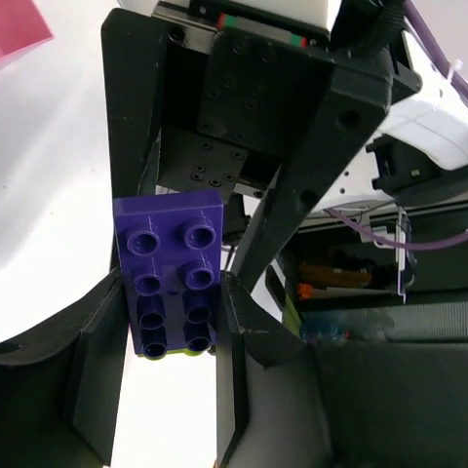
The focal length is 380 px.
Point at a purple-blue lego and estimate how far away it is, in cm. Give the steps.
Pixel: (168, 268)
Edge pixels: (123, 279), (219, 271)
Apparent span = √((219 − 123)² + (279 − 271)²) = 96 px
Real span ≈ 3.1 cm
Depth = focal length × real span / apparent span = 380 × 3.1 / 96 = 12.3 cm
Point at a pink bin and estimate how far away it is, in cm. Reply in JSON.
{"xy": [17, 24], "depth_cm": 37.9}
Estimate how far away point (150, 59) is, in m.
0.126
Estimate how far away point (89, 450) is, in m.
0.088
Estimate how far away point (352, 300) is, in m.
4.055
